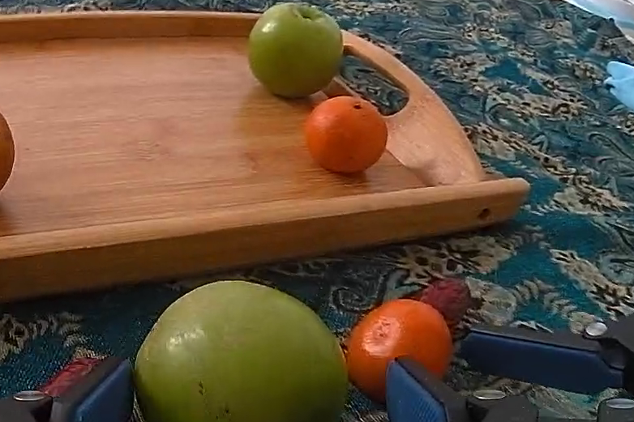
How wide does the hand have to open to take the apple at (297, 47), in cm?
5.7 cm
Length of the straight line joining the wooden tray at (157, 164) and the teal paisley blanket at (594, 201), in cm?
26.2 cm
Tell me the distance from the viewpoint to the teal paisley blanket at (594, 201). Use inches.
13.3 in
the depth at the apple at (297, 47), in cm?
34.1 cm
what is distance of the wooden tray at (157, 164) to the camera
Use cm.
28.0 cm
